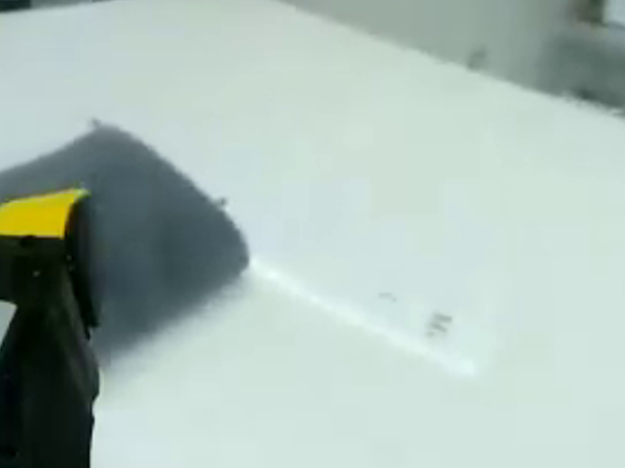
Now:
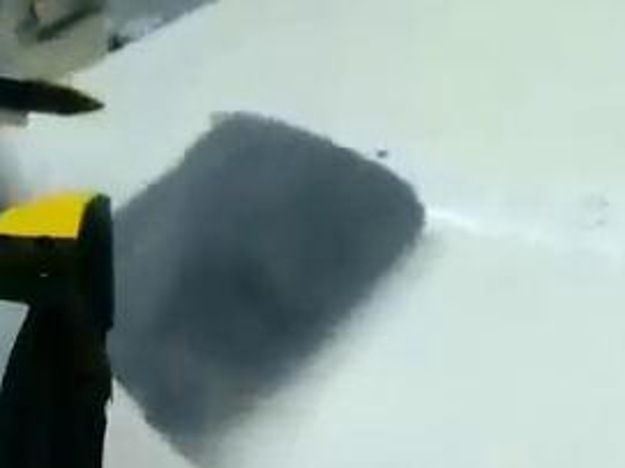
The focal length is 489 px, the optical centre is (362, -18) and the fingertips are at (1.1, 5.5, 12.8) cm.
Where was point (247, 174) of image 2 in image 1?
[112, 183]
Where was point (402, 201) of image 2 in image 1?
[232, 246]
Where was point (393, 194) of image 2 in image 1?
[226, 238]
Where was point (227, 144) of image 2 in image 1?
[102, 152]
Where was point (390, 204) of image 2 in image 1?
[222, 245]
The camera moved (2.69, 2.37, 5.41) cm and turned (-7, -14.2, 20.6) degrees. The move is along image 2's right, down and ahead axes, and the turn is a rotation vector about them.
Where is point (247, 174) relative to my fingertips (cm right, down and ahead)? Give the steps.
Same point in image 1: (112, 183)
Lens distortion: too large to triangulate
Depth ≈ 28.0 cm
Right of the camera ≈ -7.1 cm
Down from the camera ≈ 11.8 cm
From the fingertips = (right, down, depth) - fingertips = (-7.1, 11.8, 28.0) - (1.1, 5.5, 12.8) = (-8.2, 6.3, 15.2) cm
Is that point where the fingertips would close? no
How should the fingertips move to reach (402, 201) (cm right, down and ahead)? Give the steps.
Same point in image 1: (232, 246)
Lens distortion: too large to triangulate
Depth ≈ 26.7 cm
Right of the camera ≈ 2.3 cm
Down from the camera ≈ 12.9 cm
From the fingertips = (right, down, depth) - fingertips = (2.3, 12.9, 26.7) - (1.1, 5.5, 12.8) = (1.2, 7.4, 13.9) cm
Is that point where the fingertips would close? no
